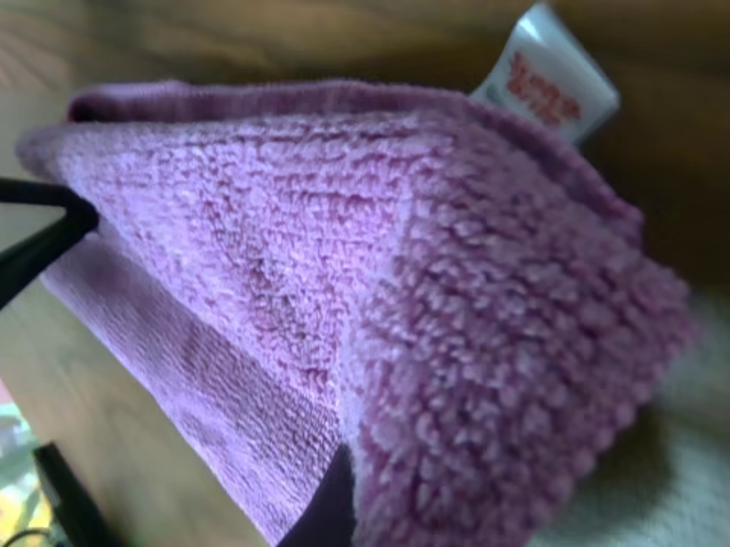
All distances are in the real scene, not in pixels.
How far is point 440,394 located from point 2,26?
380 mm

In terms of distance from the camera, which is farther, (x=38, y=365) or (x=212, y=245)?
(x=38, y=365)

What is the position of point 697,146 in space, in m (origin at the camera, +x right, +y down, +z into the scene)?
(0.050, -0.019, 0.071)

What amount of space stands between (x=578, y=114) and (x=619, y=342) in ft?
0.132

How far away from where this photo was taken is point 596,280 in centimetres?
6.7

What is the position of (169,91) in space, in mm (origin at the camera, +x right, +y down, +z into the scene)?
(-66, -62, 170)

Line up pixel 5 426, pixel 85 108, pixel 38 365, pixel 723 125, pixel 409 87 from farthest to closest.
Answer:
pixel 5 426
pixel 38 365
pixel 85 108
pixel 409 87
pixel 723 125

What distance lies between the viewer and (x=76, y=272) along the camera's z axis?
0.859 feet

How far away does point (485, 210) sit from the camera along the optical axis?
76 mm

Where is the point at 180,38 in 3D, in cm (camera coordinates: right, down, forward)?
(-6.2, -7.9, 16.8)

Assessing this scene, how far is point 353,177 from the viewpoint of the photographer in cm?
9.9

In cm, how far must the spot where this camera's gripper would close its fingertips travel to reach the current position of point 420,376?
3.2

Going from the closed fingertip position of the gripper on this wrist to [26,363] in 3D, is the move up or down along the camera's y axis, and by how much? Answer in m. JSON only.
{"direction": "down", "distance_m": 0.069}

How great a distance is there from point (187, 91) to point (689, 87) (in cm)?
14.4

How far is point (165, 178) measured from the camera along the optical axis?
153 millimetres

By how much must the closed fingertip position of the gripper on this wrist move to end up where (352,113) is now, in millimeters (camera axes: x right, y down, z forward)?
(-7, -71, 17)

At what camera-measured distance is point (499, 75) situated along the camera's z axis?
0.090m

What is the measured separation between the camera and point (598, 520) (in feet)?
0.319

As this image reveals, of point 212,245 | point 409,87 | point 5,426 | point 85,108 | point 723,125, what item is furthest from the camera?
point 5,426

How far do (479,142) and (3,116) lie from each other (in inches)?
16.24

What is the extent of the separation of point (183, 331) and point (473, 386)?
15.5 centimetres

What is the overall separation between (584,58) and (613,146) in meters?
0.015

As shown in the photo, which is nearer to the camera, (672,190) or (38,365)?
(672,190)

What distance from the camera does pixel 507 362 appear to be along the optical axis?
2.58 inches

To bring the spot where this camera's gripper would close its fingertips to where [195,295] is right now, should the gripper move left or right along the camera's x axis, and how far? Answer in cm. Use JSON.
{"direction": "left", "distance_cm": 6.1}

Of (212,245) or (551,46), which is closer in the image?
(551,46)

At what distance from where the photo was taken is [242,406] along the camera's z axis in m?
0.176
